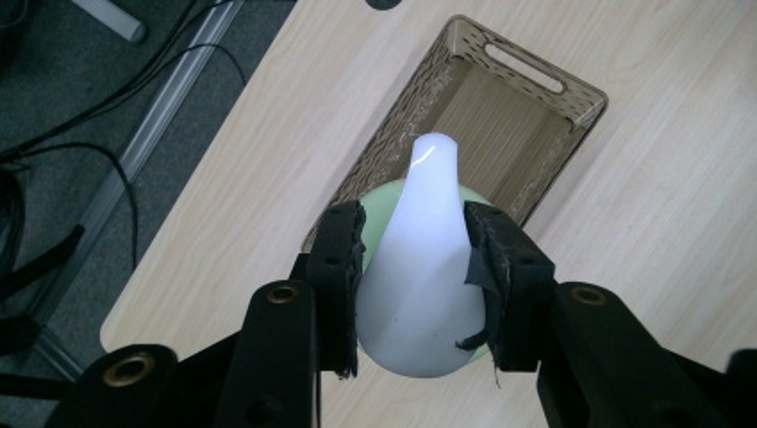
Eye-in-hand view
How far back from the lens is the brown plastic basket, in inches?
Approximately 15.9 inches.
